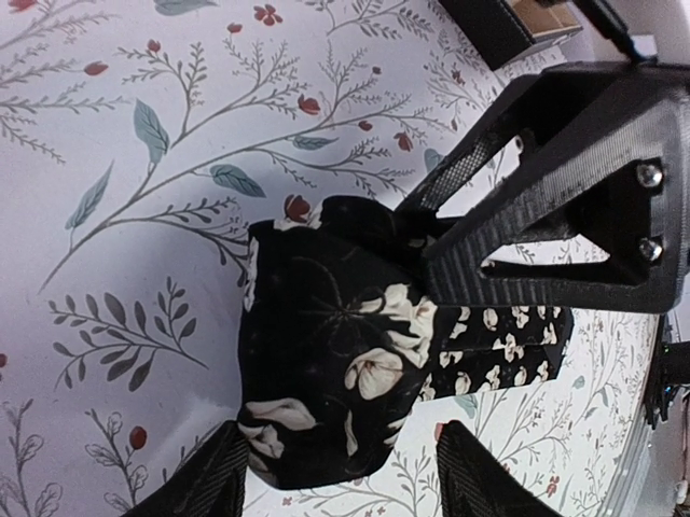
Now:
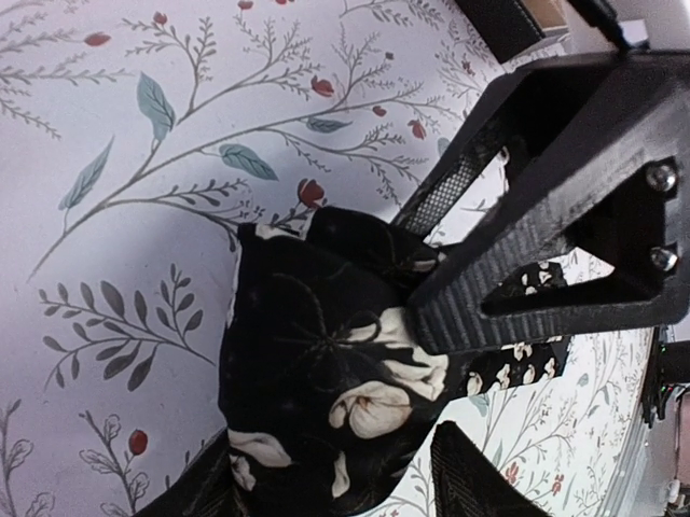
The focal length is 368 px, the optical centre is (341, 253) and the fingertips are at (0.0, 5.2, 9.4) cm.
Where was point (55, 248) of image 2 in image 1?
[63, 263]
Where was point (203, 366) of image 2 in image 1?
[196, 369]
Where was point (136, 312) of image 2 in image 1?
[136, 321]
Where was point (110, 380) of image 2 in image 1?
[113, 382]
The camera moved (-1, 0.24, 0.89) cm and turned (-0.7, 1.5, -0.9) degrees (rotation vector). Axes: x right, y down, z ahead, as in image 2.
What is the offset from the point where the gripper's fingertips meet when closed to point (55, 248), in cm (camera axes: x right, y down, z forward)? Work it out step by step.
Same point in image 1: (63, 263)
Lens distortion: too large to triangulate
Depth ≈ 8.5 cm
Right of the camera ≈ -8.4 cm
Down from the camera ≈ -0.1 cm
From the fingertips = (right, down, depth) - fingertips = (-8.4, -0.1, 8.5) - (0.0, 5.2, 9.4) = (-8.4, -5.3, -0.9) cm
Between the fingers? no
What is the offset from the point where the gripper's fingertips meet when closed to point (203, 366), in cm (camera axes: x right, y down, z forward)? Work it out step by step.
Same point in image 1: (196, 369)
Lens distortion: too large to triangulate
Depth ≈ 10.3 cm
Right of the camera ≈ -4.2 cm
Down from the camera ≈ 3.5 cm
From the fingertips = (right, down, depth) - fingertips = (-4.2, 3.5, 10.3) - (0.0, 5.2, 9.4) = (-4.2, -1.7, 0.9) cm
Between the fingers? no
